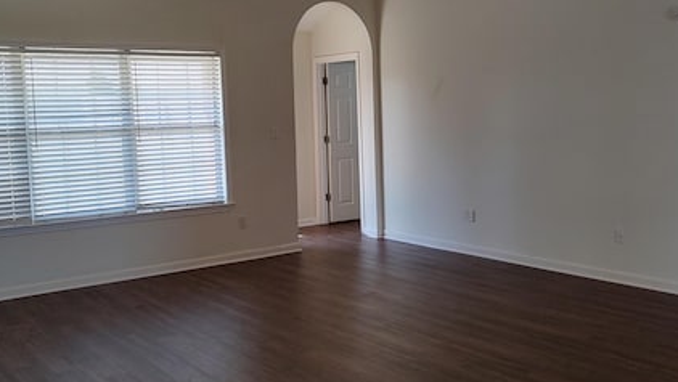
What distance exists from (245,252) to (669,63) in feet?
12.7

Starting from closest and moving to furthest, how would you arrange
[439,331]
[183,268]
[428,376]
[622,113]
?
[428,376]
[439,331]
[622,113]
[183,268]

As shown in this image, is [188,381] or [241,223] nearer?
[188,381]

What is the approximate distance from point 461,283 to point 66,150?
3294mm

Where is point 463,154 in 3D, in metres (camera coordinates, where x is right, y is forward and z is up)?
(1.15, 6.65, 0.34)

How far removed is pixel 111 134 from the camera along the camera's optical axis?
591cm

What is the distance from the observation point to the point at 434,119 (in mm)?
6917

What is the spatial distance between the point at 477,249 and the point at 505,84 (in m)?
1.52

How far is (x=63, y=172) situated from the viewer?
5675 mm

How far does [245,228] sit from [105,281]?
4.49ft

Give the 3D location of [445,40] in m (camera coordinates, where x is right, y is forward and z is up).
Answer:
(1.00, 6.70, 1.40)

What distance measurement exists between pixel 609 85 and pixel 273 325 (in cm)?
305

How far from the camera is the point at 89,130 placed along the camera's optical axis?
578cm

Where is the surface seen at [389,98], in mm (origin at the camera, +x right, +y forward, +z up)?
(522, 7420, 956)

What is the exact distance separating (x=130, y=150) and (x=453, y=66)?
9.83ft

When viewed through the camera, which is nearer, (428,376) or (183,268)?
(428,376)

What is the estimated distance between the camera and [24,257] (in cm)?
554

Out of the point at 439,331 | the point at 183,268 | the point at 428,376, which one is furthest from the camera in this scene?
the point at 183,268

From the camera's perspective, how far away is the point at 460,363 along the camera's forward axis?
12.8 ft

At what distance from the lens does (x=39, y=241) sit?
5598mm

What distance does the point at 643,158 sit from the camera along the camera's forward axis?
17.2 ft

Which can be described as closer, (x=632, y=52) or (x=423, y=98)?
(x=632, y=52)

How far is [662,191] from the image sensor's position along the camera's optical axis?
5140 mm
